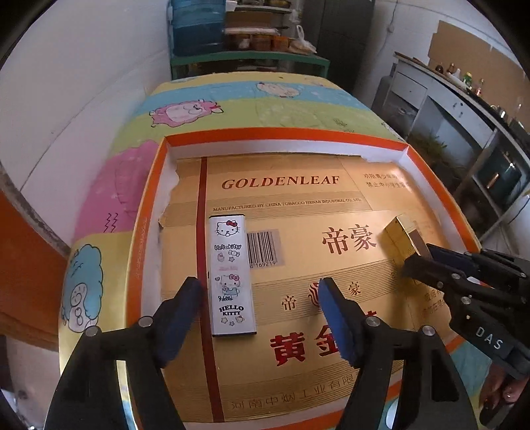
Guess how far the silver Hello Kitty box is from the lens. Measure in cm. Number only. 11
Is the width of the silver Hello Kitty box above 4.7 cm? No
